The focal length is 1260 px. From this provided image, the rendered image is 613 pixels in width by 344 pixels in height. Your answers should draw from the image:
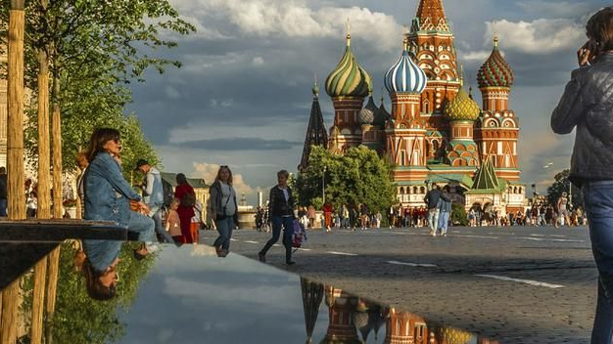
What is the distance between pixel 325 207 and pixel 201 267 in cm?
5879

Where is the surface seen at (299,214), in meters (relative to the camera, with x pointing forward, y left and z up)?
(64.93, 0.38, -2.20)

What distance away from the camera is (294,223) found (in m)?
21.2

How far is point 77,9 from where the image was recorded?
85.0ft

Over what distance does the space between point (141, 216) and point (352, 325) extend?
1197cm

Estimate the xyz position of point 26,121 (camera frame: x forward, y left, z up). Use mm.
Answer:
(63275, 13897, 2507)

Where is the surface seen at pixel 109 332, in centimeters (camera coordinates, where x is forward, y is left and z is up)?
(449, 70, -57)

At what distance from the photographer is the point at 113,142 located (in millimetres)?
13210

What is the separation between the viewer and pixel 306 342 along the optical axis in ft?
15.0

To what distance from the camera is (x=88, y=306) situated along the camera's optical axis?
551 cm

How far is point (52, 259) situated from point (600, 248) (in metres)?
4.15

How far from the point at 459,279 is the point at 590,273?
2.09m

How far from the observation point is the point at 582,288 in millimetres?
13564

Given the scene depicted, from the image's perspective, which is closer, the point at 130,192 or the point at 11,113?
the point at 130,192

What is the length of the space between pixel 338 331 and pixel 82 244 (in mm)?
6063

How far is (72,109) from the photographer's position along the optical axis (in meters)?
43.7

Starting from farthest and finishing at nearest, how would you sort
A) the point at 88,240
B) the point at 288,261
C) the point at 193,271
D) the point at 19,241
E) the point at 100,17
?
the point at 100,17, the point at 288,261, the point at 88,240, the point at 193,271, the point at 19,241

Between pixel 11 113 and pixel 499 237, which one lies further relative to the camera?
pixel 499 237

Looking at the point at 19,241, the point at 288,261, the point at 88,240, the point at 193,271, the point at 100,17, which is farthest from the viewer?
the point at 100,17

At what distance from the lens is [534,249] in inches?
981

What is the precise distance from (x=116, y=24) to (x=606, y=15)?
22.7 metres

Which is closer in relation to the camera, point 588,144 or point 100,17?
point 588,144

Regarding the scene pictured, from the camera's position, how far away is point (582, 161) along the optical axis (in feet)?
19.1
